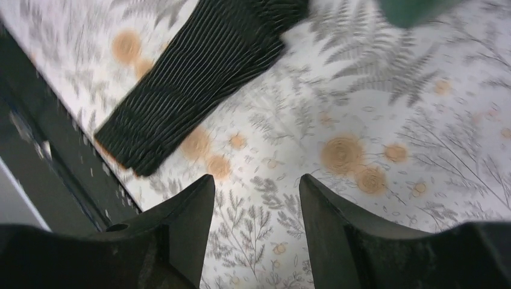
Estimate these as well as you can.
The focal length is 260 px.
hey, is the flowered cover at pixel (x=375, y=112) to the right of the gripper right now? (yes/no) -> Yes.
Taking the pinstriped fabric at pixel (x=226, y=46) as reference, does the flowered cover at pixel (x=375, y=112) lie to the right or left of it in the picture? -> right
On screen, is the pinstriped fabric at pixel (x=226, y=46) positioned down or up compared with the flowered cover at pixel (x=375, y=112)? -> up
